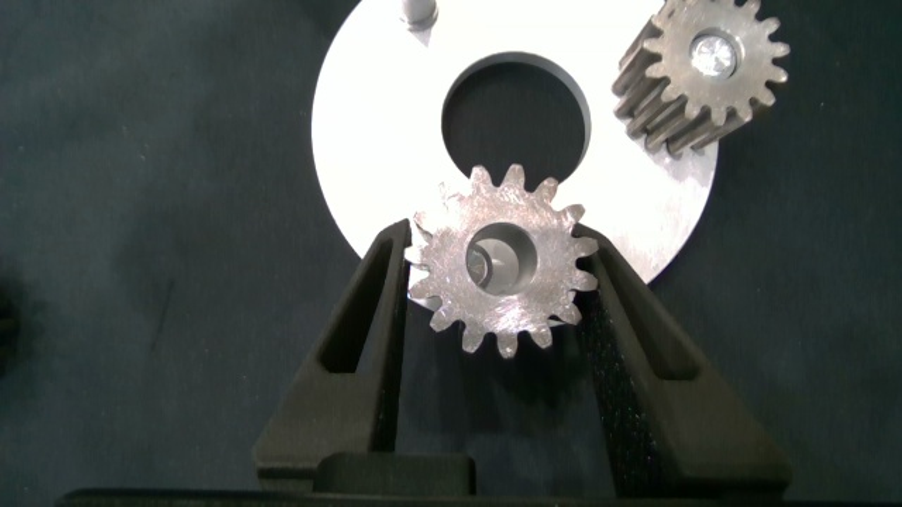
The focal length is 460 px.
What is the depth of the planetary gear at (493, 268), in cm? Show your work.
Physical size ≈ 3.7 cm
Edges: (433, 329), (554, 208)
Apparent size = √((554 − 433)² + (329 − 208)²) = 171 px
Depth = focal length × physical size ÷ apparent size = 460 × 3.7 ÷ 171 = 10.0 cm
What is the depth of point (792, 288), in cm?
15.7
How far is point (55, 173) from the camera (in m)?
0.157
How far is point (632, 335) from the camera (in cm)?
8.5
